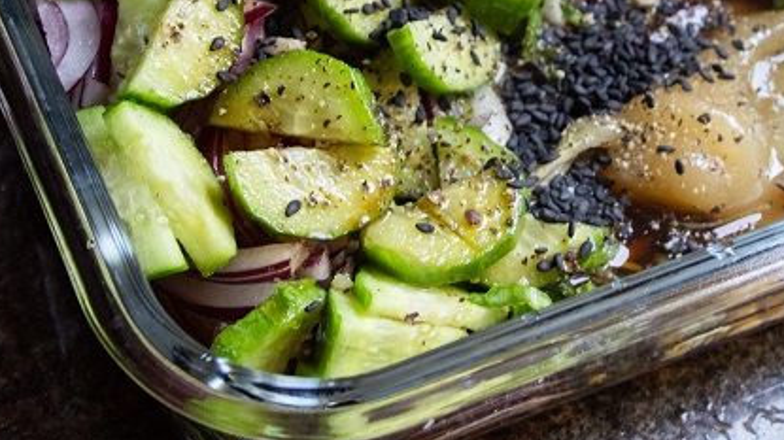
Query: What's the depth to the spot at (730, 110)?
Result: 44.2 cm
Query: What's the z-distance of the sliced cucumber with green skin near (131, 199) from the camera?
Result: 40.1 cm
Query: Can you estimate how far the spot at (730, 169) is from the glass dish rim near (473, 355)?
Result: 7.2 cm
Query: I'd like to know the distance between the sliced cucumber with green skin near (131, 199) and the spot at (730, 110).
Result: 10.7 cm
